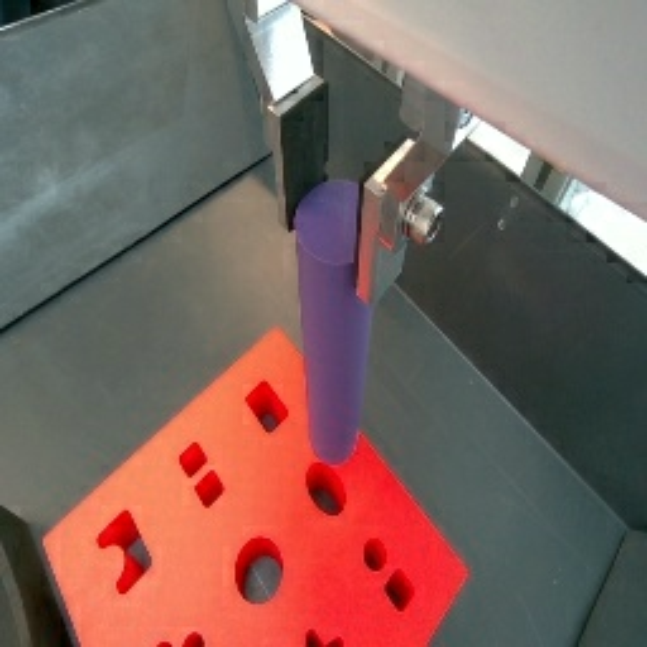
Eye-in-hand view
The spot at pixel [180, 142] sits 51.6 centimetres from the camera.
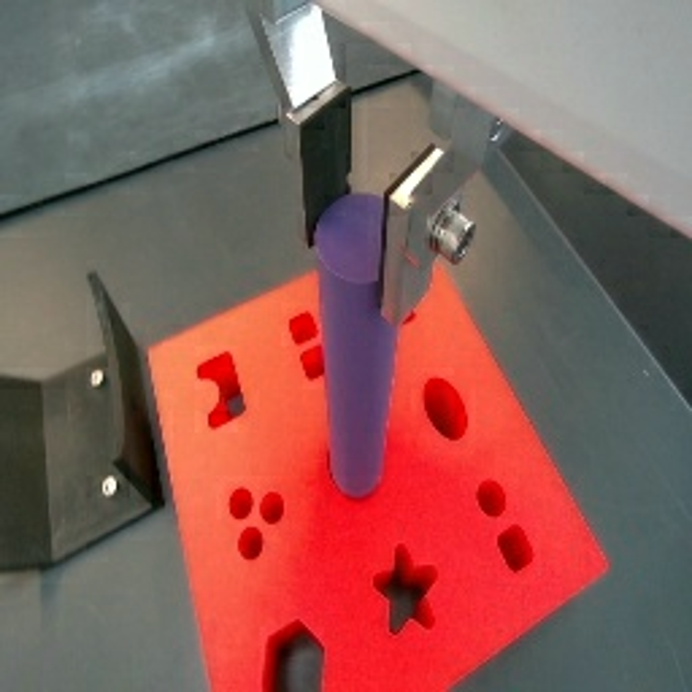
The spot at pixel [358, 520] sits 25.9 centimetres from the camera.
